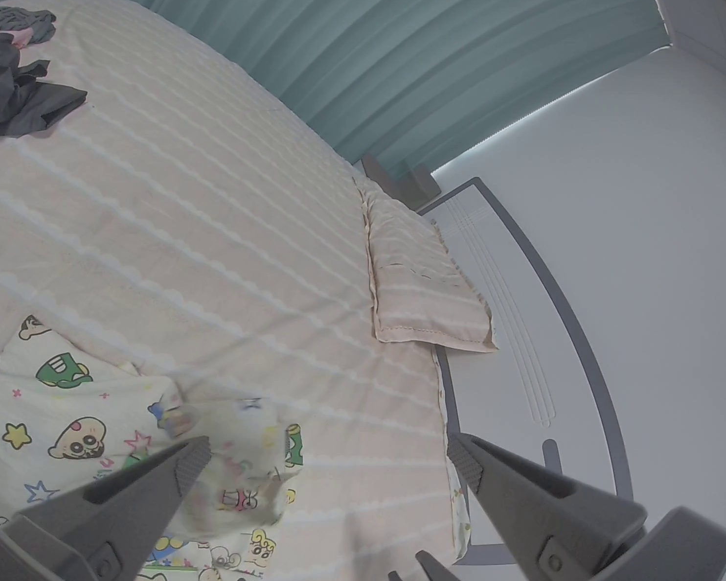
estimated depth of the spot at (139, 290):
21.8 centimeters
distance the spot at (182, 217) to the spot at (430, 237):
91.6 centimeters
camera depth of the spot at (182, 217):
30.7 centimeters
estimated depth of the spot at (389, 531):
33.3 centimeters
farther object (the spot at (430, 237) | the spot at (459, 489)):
the spot at (430, 237)
